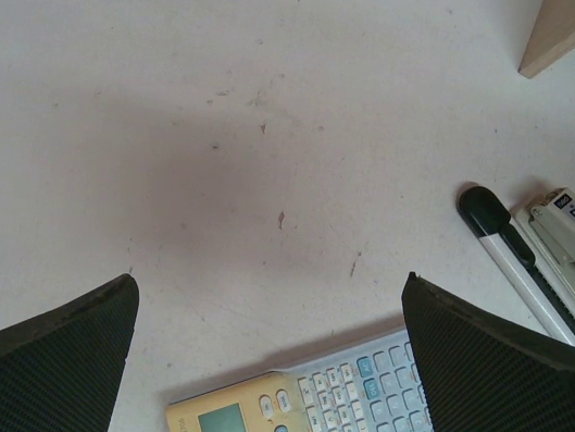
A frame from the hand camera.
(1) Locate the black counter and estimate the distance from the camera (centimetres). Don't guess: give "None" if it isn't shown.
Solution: None
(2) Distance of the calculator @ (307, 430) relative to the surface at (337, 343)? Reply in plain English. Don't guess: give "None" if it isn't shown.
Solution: Measured in 3D, the distance from the surface at (337, 343) to the calculator @ (307, 430) is 5.4 cm.
